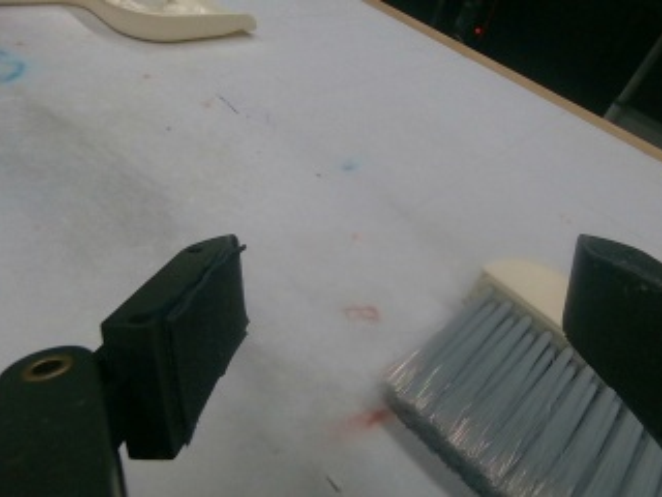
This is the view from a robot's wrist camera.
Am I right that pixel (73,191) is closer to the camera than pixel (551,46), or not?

Yep

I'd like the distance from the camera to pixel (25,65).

26.4 centimeters

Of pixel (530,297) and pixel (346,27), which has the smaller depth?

Pixel (530,297)

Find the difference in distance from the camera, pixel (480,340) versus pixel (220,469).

3.8 centimeters

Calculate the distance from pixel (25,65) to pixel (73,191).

11.7 centimeters

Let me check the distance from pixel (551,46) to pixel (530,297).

176.1 centimeters

